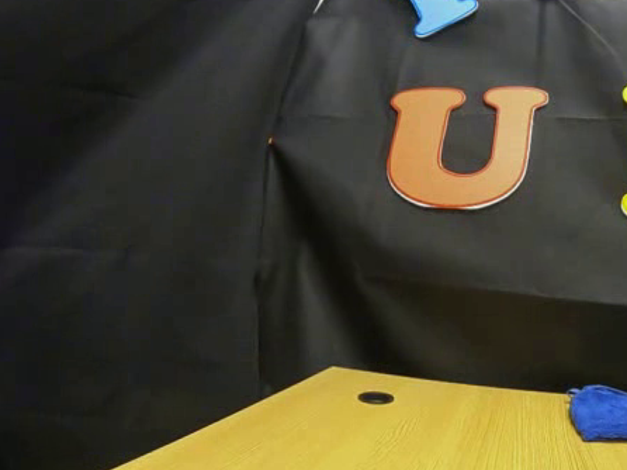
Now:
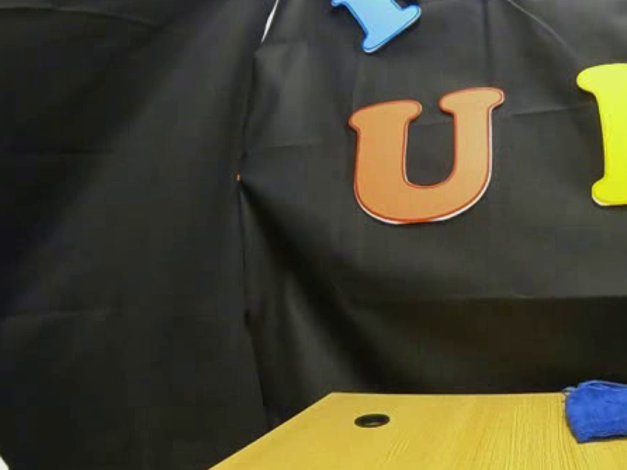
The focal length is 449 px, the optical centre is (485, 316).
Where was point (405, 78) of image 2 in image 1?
[453, 67]
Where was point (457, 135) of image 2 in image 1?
[497, 130]
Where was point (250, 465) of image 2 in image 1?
[249, 428]
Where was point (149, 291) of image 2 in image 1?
[163, 242]
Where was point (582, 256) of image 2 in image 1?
[603, 263]
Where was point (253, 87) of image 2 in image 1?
[299, 55]
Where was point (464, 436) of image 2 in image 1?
[470, 424]
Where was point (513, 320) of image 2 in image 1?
[526, 316]
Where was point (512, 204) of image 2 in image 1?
[542, 204]
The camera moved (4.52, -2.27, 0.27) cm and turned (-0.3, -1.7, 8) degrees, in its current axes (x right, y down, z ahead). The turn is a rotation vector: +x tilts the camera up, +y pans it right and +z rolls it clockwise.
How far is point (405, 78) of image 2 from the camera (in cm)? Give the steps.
In image 1: (453, 67)
Lens distortion: too large to triangulate
Depth: about 82.8 cm
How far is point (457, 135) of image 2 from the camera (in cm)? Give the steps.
In image 1: (497, 130)
Lens distortion: too large to triangulate
Depth: about 79.5 cm
